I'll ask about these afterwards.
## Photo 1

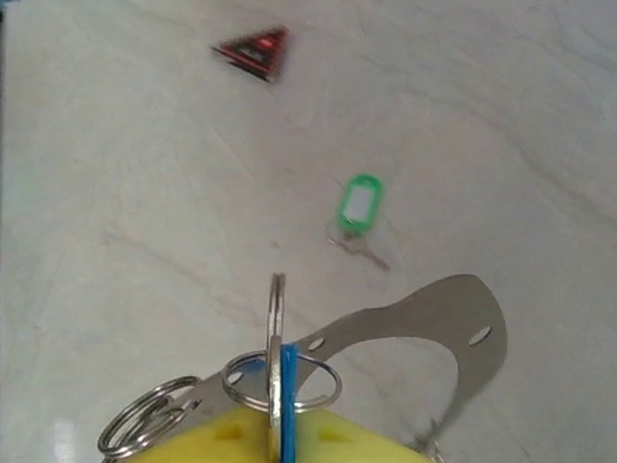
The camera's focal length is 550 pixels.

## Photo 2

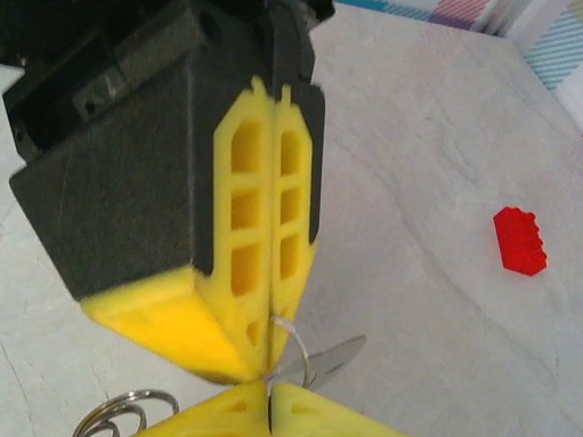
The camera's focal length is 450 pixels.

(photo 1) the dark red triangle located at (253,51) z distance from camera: 44.3 centimetres
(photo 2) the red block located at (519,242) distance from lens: 43.1 centimetres
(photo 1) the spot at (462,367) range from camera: 29.1 centimetres
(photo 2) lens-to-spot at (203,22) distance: 8.0 centimetres
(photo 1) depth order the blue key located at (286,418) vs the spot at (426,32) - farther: The spot at (426,32)
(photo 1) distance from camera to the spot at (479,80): 42.0 centimetres
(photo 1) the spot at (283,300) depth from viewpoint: 31.2 centimetres
